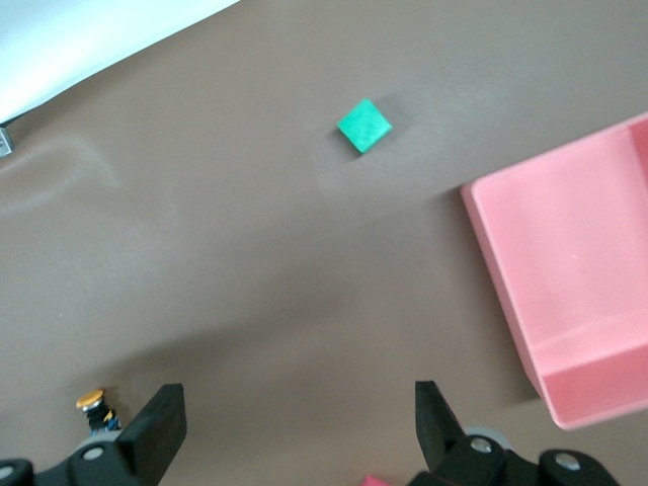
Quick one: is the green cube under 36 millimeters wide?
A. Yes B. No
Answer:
B. No
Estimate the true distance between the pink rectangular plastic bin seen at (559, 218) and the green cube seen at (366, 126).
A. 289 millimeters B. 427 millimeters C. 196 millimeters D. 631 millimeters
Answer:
A. 289 millimeters
